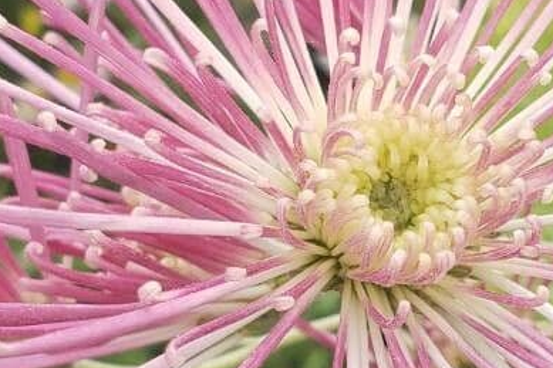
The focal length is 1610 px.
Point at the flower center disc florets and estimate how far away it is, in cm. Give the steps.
Position in the image: (407, 193)
Endpoints: (289, 209), (522, 179)
Size in the image = sqrt((522 - 289)**2 + (209 - 179)**2) = 235 px
Physical size ~ 2.5 cm
Distance = focal length * physical size / size in the image = 1610 * 2.5 / 235 = 17.1 cm
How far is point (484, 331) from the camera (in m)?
0.17
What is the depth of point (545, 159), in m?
0.17
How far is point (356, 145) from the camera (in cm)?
17.1
